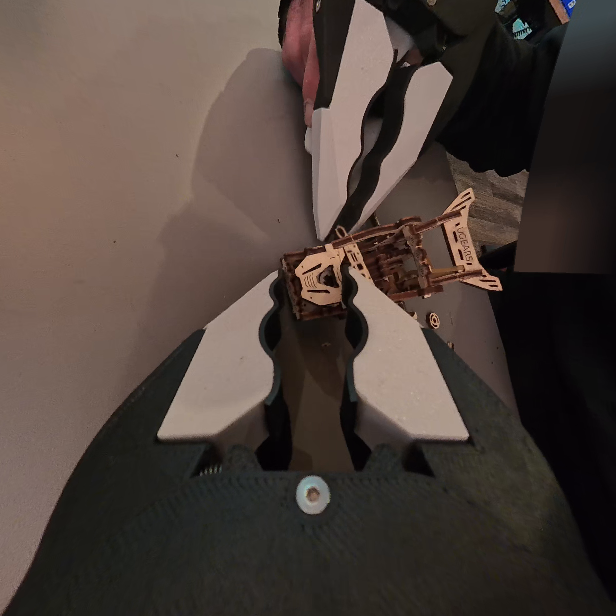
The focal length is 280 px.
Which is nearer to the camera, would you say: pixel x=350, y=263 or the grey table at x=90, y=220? grey table at x=90, y=220
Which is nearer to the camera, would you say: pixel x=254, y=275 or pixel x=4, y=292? pixel x=4, y=292
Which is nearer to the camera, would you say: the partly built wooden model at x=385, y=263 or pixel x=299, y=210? partly built wooden model at x=385, y=263
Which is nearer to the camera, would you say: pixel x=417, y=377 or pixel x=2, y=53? pixel x=417, y=377
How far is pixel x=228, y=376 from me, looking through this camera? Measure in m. 0.078
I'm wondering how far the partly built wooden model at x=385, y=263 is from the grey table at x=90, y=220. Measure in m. 0.137
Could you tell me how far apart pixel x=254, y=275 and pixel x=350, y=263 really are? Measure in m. 0.052
